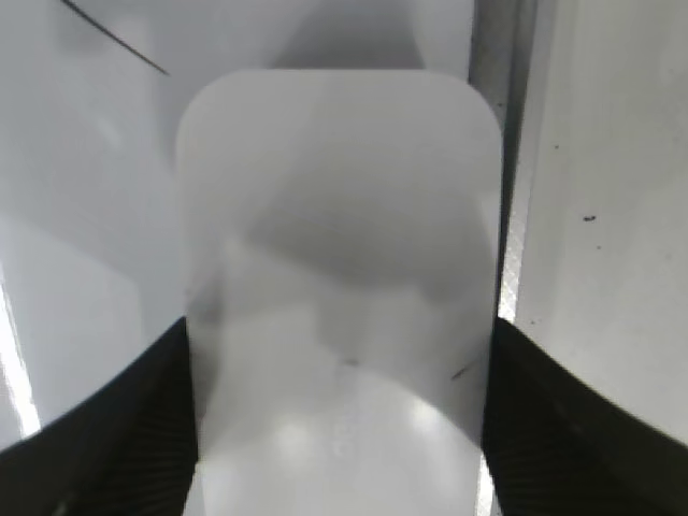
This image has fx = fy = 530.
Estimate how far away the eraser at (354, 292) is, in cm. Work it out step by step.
Actual size ≈ 5.9 cm
Opposite edges: (189, 292), (493, 292)
Size in pixels = 493 − 189 = 304 px
Depth = focal length × actual size / size in pixels = 530 × 5.9 / 304 = 10.3 cm
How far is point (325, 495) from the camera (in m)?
0.111
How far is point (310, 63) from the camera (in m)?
0.123
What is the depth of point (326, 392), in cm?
10.6
